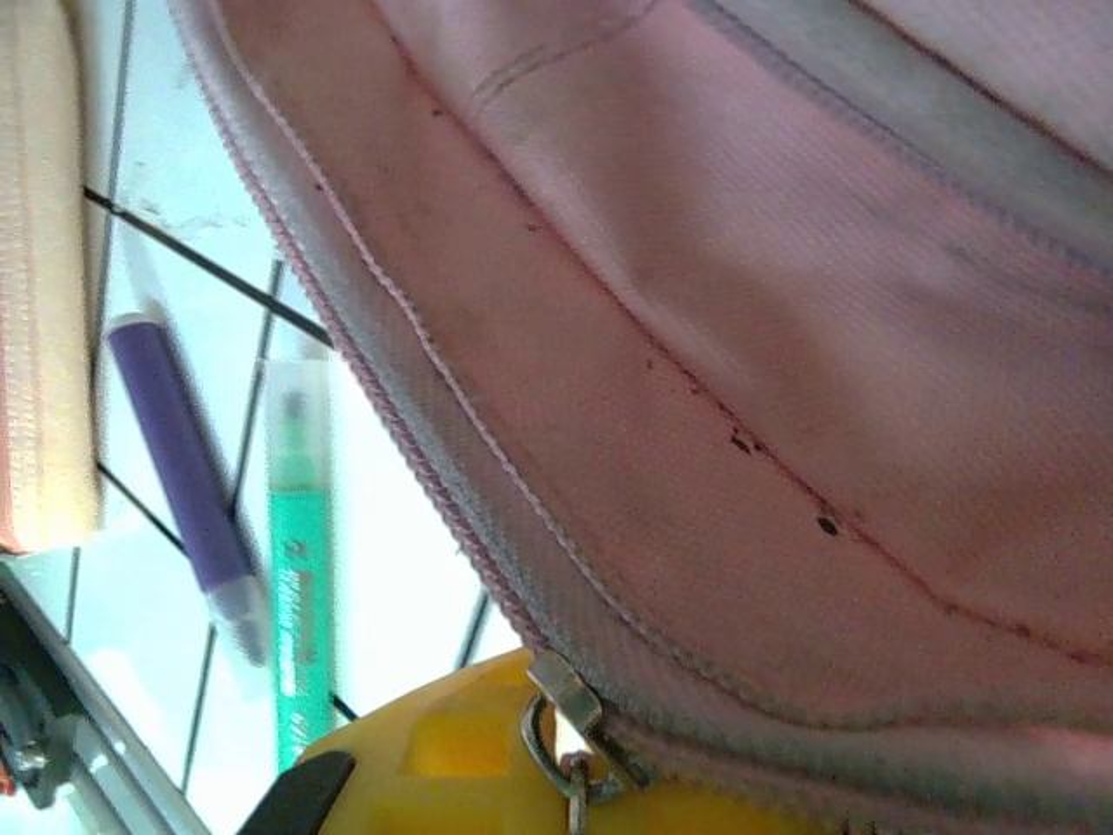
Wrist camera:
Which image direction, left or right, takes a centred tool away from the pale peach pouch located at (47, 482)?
Right
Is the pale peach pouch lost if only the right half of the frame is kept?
Yes
